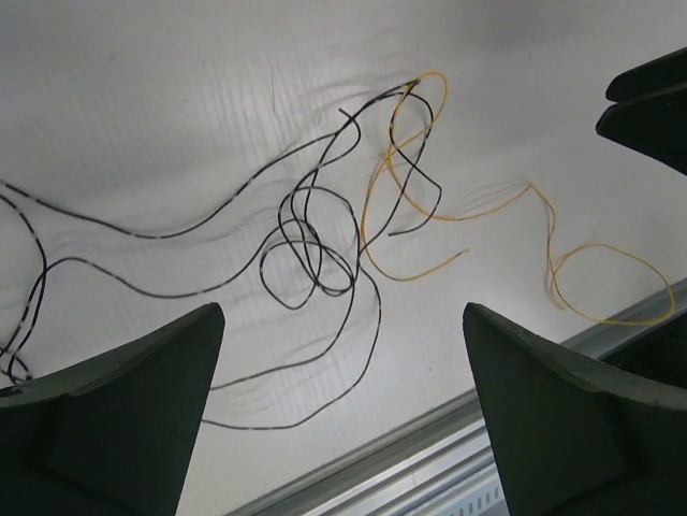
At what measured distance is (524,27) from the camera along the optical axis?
0.268 m

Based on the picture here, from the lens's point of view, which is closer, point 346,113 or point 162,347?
point 162,347

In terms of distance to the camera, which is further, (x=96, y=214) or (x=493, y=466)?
(x=493, y=466)

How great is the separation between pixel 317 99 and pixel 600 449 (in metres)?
0.218

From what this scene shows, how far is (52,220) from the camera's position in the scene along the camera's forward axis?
0.698 feet

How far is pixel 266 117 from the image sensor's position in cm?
23.2

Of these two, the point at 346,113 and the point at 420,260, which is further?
the point at 420,260

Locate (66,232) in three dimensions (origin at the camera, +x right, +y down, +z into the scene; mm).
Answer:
(-136, -17, 217)

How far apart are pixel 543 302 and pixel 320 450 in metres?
0.231

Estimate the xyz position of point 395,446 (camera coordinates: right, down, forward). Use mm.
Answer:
(57, 156, 359)

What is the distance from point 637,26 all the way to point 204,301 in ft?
1.209

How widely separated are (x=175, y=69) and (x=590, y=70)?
0.947 ft

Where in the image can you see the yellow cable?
[396,177]

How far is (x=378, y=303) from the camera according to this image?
0.301 m

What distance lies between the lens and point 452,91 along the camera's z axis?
0.873 ft

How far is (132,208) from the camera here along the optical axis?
22.4cm

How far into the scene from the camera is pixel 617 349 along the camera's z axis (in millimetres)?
428

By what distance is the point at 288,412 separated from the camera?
1.003ft
